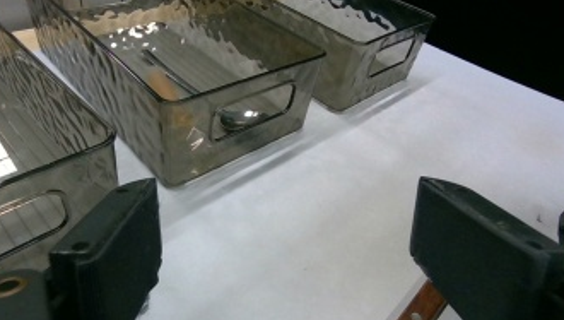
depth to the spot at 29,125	28.5 centimetres.
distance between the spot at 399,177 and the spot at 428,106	14.3 centimetres.
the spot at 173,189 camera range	26.9 centimetres.
